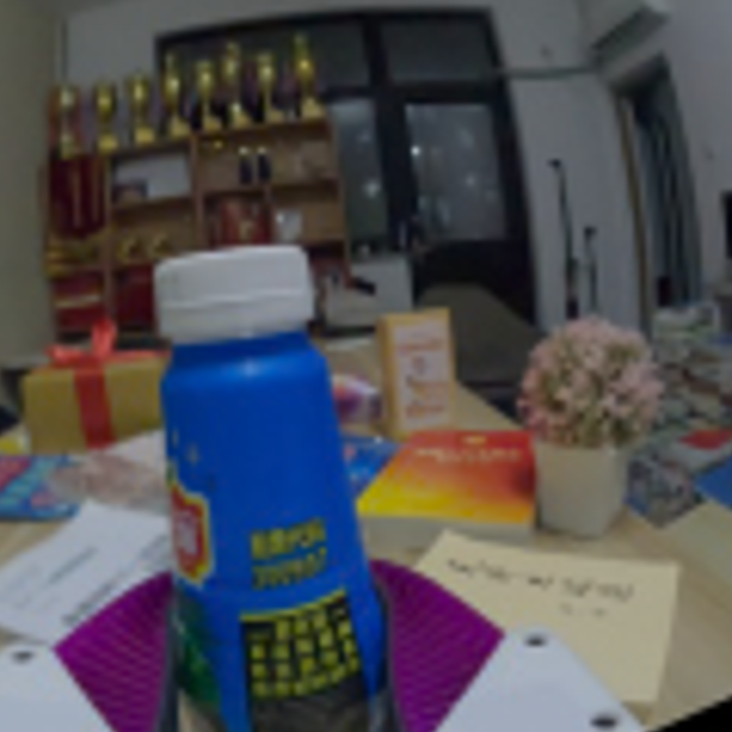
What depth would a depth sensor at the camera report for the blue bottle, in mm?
98
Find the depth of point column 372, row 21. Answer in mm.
3053
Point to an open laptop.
not in frame
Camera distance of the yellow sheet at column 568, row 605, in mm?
289
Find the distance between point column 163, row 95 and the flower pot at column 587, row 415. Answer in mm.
3238
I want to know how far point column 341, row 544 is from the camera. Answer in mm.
106
